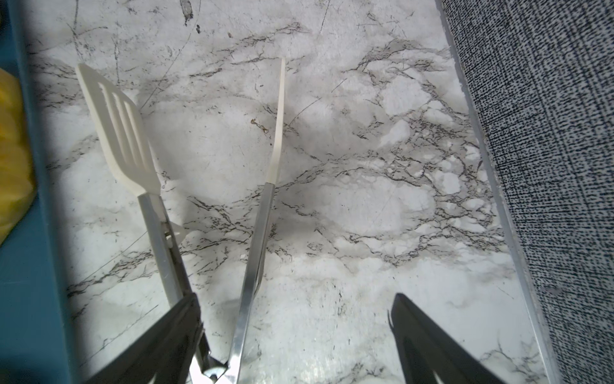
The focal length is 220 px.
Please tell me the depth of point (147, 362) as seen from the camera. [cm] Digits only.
7.0
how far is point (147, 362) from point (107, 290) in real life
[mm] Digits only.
133
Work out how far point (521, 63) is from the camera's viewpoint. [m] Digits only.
0.243
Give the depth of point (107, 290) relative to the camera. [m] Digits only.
0.161
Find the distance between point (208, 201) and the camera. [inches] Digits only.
7.2
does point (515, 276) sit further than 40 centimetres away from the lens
No
